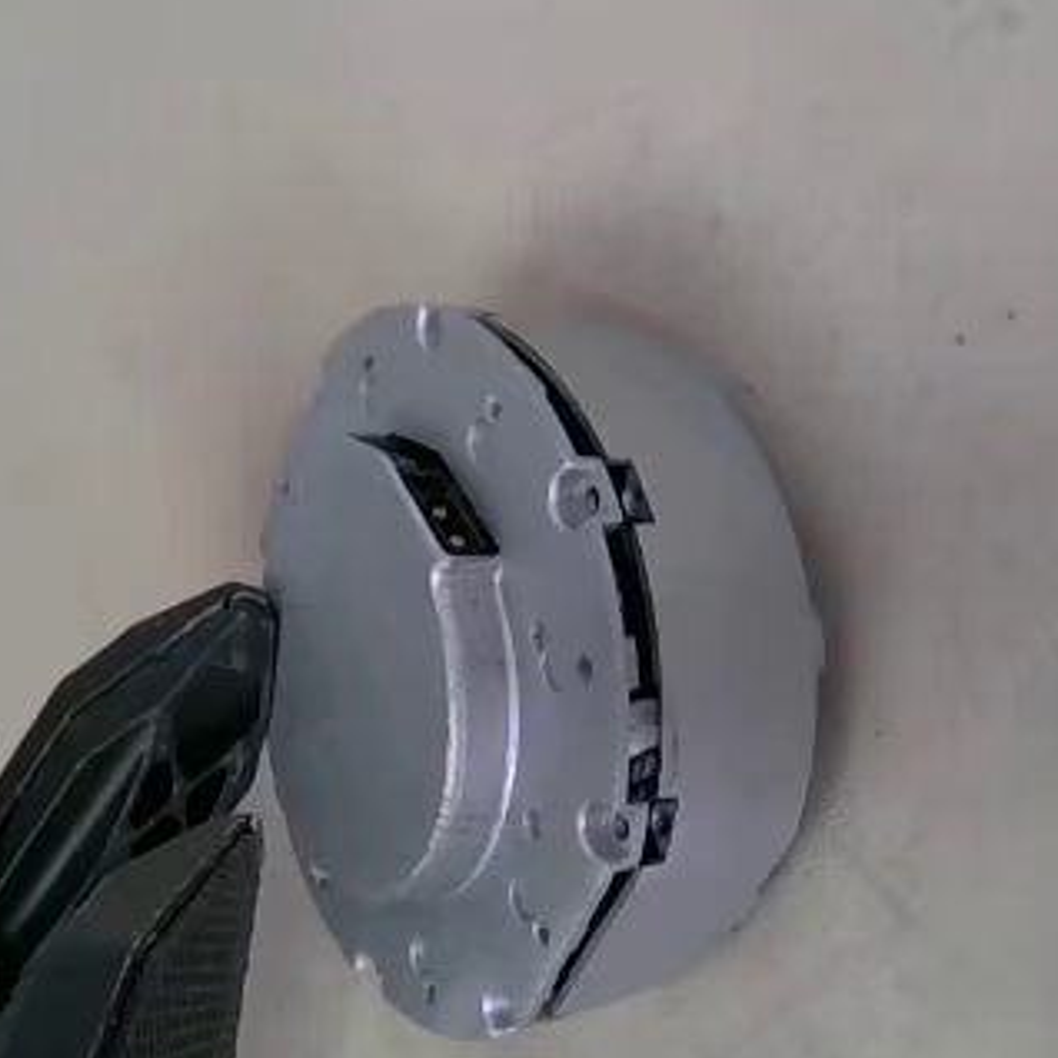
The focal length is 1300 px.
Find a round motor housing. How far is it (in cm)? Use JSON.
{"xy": [550, 680], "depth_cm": 13.8}
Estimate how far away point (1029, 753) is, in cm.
13.5
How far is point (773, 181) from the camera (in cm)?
15.4
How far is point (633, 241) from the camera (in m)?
0.17
